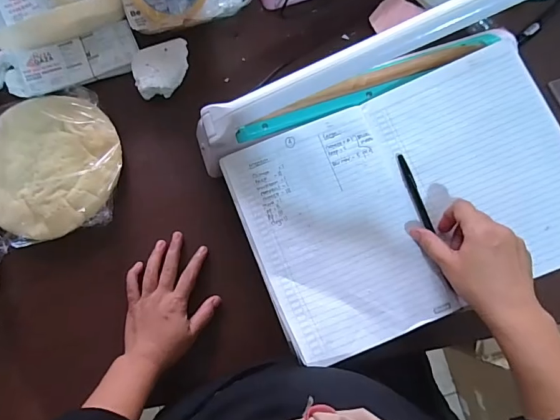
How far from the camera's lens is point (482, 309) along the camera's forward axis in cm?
38.2

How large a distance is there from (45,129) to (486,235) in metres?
0.536

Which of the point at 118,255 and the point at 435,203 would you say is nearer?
the point at 435,203

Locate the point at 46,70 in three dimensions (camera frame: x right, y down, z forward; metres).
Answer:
(-0.326, -0.195, 0.535)

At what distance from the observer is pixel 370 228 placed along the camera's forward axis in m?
0.458

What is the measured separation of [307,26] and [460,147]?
0.897 feet

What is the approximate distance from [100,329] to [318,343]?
0.929ft

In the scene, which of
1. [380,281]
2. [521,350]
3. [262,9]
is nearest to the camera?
[521,350]

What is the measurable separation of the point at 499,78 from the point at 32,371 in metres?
0.654

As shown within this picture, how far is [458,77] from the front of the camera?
0.465 meters

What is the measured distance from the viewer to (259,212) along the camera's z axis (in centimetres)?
45.4

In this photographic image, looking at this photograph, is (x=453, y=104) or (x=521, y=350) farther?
(x=453, y=104)

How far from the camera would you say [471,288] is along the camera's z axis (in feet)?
1.277

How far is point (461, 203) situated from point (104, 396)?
15.85 inches

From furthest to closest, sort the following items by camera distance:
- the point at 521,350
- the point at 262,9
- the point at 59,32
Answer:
1. the point at 262,9
2. the point at 59,32
3. the point at 521,350

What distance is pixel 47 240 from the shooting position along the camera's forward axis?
1.672 ft

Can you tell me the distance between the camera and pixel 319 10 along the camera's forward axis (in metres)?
0.568

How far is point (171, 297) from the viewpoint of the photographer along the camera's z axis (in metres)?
0.490

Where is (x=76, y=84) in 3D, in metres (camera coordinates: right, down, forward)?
(-0.284, -0.175, 0.538)

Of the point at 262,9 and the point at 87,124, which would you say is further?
the point at 262,9

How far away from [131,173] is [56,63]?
0.633ft

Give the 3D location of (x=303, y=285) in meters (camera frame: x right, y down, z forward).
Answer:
(0.023, 0.079, 0.437)

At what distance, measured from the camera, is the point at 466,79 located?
0.463 m
